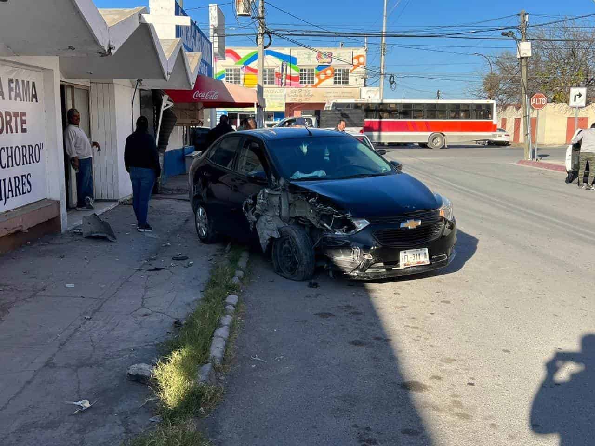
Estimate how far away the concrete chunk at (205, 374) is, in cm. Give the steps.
Endpoints: (209, 362), (201, 383)
Actual span ≈ 15.3 cm
Span in the image = sqrt((209 - 201)^2 + (383 - 362)^2) = 22 px
Focal length ≈ 570 px
Depth = focal length * actual span / span in the image = 570 * 15.3 / 22 = 396.4 cm
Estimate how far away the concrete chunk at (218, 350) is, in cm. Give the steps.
Endpoints: (221, 338), (214, 363)
Actual span ≈ 20.0 cm
Span in the image = sqrt((221 - 214)^2 + (363 - 338)^2) = 26 px
Depth = focal length * actual span / span in the image = 570 * 20.0 / 26 = 438.5 cm
